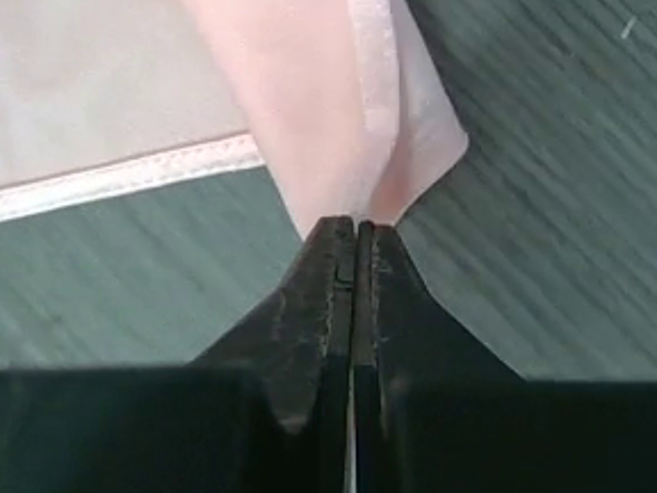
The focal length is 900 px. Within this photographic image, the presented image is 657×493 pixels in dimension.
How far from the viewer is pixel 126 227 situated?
0.20 metres

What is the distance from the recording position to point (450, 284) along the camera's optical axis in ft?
0.59

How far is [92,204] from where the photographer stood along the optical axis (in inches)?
7.74

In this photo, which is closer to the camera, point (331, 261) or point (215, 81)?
point (331, 261)

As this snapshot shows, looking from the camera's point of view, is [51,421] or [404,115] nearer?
[51,421]

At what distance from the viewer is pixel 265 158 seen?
0.583 ft

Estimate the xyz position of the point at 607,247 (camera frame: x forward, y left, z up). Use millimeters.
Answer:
(167, -53, 0)

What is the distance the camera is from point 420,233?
0.580 feet

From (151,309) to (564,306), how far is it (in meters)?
0.09

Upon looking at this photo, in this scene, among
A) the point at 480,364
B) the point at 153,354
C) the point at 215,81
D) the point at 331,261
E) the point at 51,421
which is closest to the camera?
the point at 51,421

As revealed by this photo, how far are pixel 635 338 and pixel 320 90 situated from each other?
0.08m

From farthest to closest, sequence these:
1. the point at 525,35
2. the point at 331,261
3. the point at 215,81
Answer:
the point at 215,81
the point at 525,35
the point at 331,261

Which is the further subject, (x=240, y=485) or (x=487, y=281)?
(x=487, y=281)

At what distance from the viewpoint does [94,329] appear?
20.7 centimetres

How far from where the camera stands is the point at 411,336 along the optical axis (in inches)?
3.79

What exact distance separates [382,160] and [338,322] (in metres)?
0.07

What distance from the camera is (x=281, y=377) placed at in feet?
0.28

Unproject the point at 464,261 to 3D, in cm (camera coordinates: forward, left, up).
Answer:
(17.6, -2.7, -0.3)

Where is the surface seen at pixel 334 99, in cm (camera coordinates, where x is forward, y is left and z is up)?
(16.8, -0.1, 2.8)

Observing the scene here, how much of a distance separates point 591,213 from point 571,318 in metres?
0.02

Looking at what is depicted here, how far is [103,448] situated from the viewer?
0.115 feet

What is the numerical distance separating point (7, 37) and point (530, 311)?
12.2 cm

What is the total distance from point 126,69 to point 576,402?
0.16m
